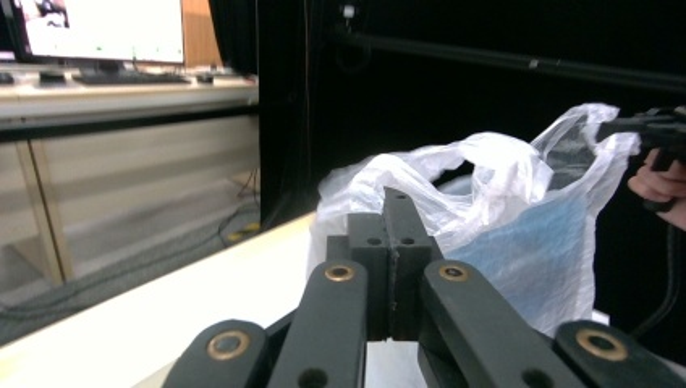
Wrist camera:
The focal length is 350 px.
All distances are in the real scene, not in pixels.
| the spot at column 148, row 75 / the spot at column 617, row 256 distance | 206.6 cm |
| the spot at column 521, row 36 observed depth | 115.3 cm |
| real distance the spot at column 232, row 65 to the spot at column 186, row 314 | 213.6 cm |
